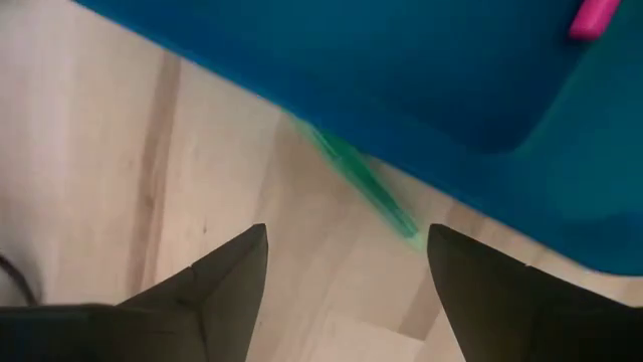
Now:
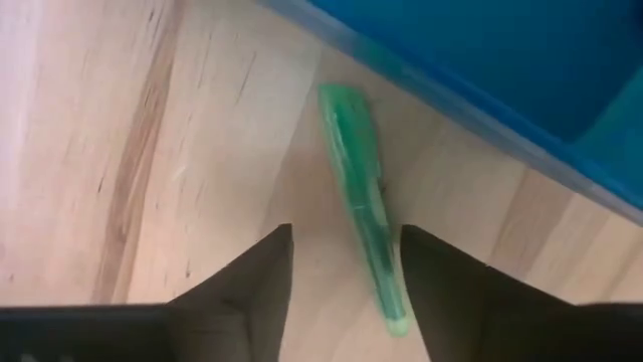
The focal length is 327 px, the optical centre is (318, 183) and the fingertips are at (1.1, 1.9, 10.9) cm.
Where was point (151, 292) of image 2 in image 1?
[177, 246]
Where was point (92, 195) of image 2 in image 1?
[124, 170]
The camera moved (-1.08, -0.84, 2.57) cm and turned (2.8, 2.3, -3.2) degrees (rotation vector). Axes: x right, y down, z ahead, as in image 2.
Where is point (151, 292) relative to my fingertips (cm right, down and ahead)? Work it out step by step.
In image 1: (177, 246)
Lens distortion: small
Without the rotation = (177, 246) rotated by (-2.8, -2.3, 3.2) degrees = (156, 255)
Disparity in y = 255 - 292 = -37 px
Pixels from centre = 255 - 183 = 72 px
Depth = (focal length · move down - pixels from centre · move ahead) / disparity = (327 · (-0.84) - 72 · 2.57) / (-37) = (-274.68 - 185.04) / (-37) = -459.72 / (-37) = 12.4 cm
Right of the camera = (x - centre x) · depth / focal length = (151 - 318) · 12.4 / 327 = -6.3 cm
Down from the camera = (y - centre y) · depth / focal length = (292 - 183) · 12.4 / 327 = 4.1 cm
Offset = (right, down, depth) - fingertips = (-6.3, 4.1, 12.4) - (1.1, 1.9, 10.9) = (-7.4, 2.2, 1.5) cm
Would the fingertips close on that exact spot? no
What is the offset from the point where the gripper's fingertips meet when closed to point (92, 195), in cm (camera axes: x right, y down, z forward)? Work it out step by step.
In image 1: (124, 170)
Lens distortion: small
Without the rotation = (124, 170) rotated by (-2.8, -2.3, 3.2) degrees = (107, 174)
Disparity in y = 174 - 195 = -21 px
Pixels from centre = 174 - 183 = -9 px
Depth = (focal length · move down - pixels from centre · move ahead) / disparity = (327 · (-0.84) - (-9) · 2.57) / (-21) = (-274.68 - (-23.13)) / (-21) = -251.55 / (-21) = 12.0 cm
Right of the camera = (x - centre x) · depth / focal length = (92 - 318) · 12.0 / 327 = -8.3 cm
Down from the camera = (y - centre y) · depth / focal length = (195 - 183) · 12.0 / 327 = 0.4 cm
Offset = (right, down, depth) - fingertips = (-8.3, 0.4, 12.0) - (1.1, 1.9, 10.9) = (-9.4, -1.5, 1.1) cm
Would the fingertips close on that exact spot? no
